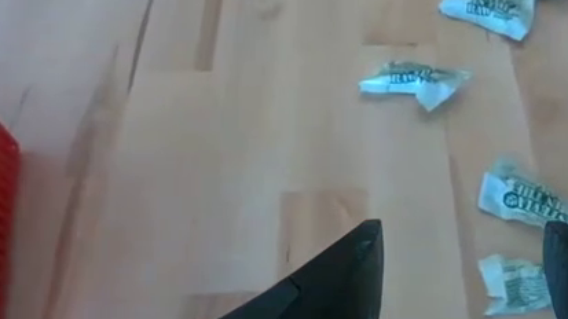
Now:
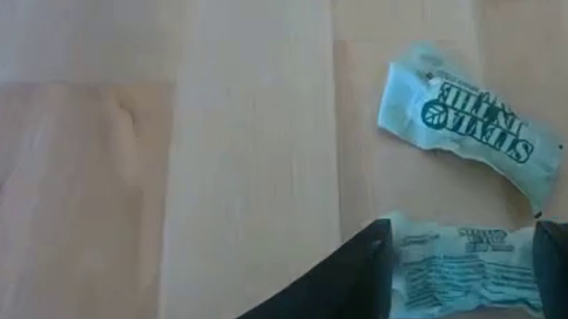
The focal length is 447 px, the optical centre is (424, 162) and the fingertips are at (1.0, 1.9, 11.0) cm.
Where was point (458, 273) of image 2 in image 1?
[534, 286]
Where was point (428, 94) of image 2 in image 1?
[506, 188]
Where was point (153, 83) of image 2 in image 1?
[355, 187]
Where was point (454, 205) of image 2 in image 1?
[525, 250]
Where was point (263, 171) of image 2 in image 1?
[417, 237]
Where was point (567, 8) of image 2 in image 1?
out of view
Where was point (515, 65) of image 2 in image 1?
[557, 167]
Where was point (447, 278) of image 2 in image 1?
[529, 289]
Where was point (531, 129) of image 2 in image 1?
[567, 207]
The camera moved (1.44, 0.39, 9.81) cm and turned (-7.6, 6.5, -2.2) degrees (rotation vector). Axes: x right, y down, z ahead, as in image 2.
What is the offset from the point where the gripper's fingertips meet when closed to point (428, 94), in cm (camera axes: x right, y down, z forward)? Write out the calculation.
Same point in image 1: (506, 188)
Lens distortion: small
With the camera's turn undone = (506, 188) rotated by (7.6, -6.5, 2.2) degrees = (455, 131)
Parallax in y = 131 - 94 = 37 px
Pixels from centre = 131 - 162 = -31 px
Depth = (focal length * move down - pixels from centre * move ahead) / parallax = (447 * 0.39 - (-31) * 9.81) / 37 = (174.33 - (-304.11)) / 37 = 478.44 / 37 = 12.9 cm
Right of the camera = (x - centre x) * depth / focal length = (428 - 424) * 12.9 / 447 = 0.1 cm
Down from the camera = (y - centre y) * depth / focal length = (94 - 162) * 12.9 / 447 = -2.0 cm
From the fingertips = (right, down, depth) - fingertips = (0.1, -2.0, 12.9) - (1.0, 1.9, 11.0) = (-0.9, -3.9, 1.9) cm
Between the fingers? no
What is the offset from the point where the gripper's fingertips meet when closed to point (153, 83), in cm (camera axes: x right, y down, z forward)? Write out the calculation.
Same point in image 1: (355, 187)
Lens distortion: small
With the camera's turn undone = (355, 187) rotated by (7.6, -6.5, 2.2) degrees = (302, 124)
Parallax in x = 302 - 153 = 149 px
Pixels from centre = 302 - 424 = -122 px
Depth = (focal length * move right - pixels from centre * move ahead) / parallax = (447 * 1.44 - (-122) * 9.81) / 149 = (643.68 - (-1196.82)) / 149 = 1840.5 / 149 = 12.4 cm
Right of the camera = (x - centre x) * depth / focal length = (153 - 424) * 12.4 / 447 = -7.5 cm
Down from the camera = (y - centre y) * depth / focal length = (83 - 162) * 12.4 / 447 = -2.2 cm
From the fingertips = (right, down, depth) - fingertips = (-7.5, -2.2, 12.4) - (1.0, 1.9, 11.0) = (-8.5, -4.1, 1.4) cm
Between the fingers? no
